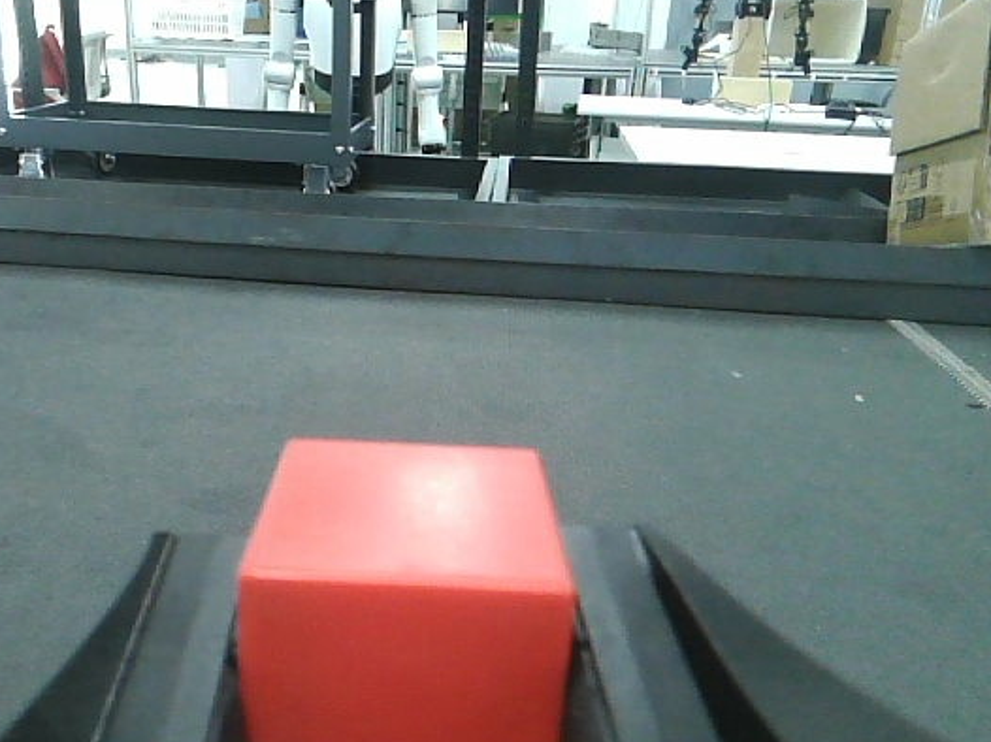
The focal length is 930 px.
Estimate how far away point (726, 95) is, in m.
2.700
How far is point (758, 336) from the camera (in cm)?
88.2
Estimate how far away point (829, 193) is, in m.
1.757
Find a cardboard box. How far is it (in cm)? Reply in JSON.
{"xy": [942, 198], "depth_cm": 95.6}
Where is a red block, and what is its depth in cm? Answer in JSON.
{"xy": [406, 609], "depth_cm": 8.6}
